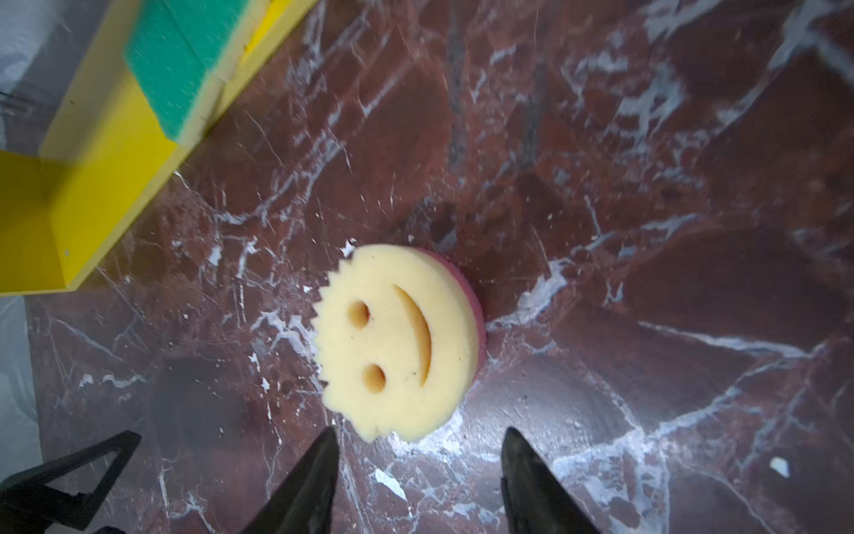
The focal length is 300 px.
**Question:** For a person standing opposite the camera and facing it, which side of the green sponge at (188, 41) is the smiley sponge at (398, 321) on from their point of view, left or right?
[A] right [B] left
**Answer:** B

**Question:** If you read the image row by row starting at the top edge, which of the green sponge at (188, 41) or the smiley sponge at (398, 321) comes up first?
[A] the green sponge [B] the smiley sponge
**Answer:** A

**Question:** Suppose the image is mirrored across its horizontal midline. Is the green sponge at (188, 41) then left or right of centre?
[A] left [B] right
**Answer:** A

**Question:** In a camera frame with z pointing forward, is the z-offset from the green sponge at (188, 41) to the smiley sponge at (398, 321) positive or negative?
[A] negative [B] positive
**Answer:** A

